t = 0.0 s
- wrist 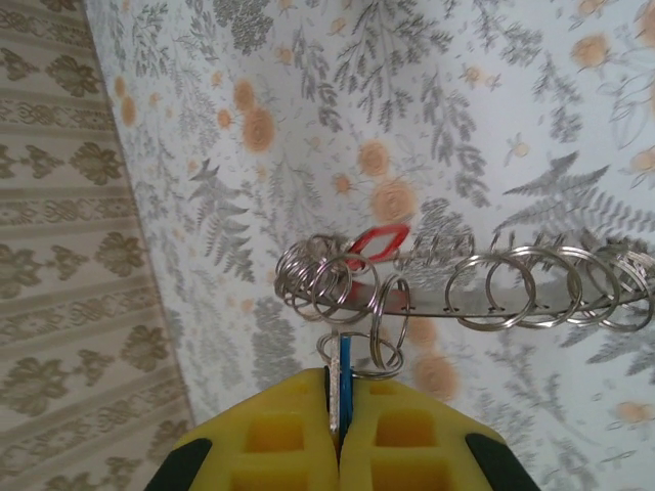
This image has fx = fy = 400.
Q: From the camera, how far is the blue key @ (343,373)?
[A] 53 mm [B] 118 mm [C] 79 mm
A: [C]
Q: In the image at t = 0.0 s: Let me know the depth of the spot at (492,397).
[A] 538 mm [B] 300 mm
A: [B]
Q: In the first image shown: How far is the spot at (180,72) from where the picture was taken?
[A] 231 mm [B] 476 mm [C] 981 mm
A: [B]
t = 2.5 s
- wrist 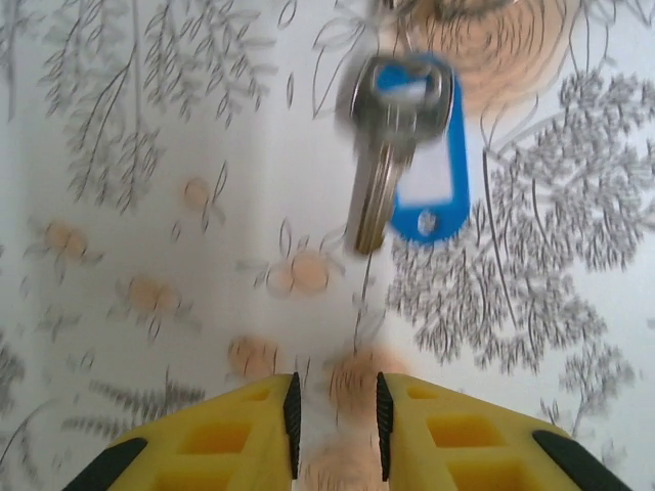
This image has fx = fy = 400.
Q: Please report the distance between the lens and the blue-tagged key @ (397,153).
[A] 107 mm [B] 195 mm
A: [A]
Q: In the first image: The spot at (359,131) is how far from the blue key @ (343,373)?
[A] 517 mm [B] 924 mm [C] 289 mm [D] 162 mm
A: [C]
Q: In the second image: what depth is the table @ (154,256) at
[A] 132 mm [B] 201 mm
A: [A]
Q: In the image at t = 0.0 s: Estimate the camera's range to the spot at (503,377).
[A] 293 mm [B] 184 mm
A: [A]
